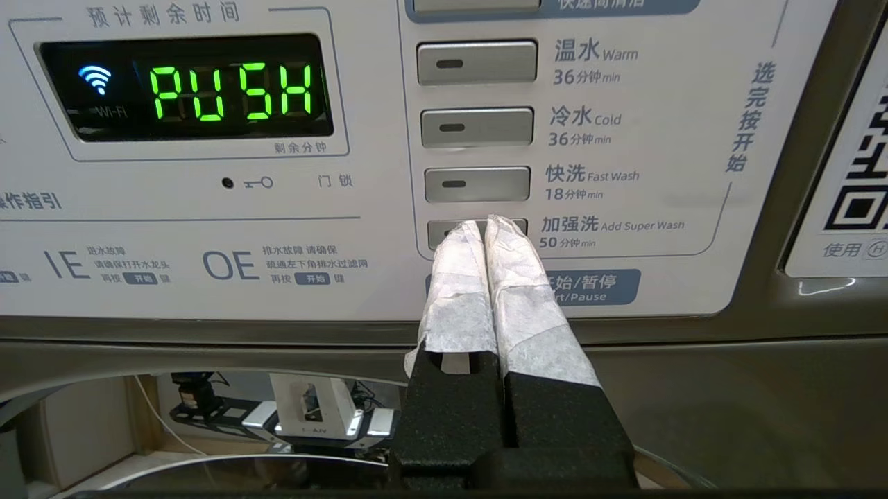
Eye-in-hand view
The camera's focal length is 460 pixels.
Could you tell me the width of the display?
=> About 26 mm.
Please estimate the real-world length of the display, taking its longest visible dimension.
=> About 74 mm.
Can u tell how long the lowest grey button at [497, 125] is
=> About 30 mm.
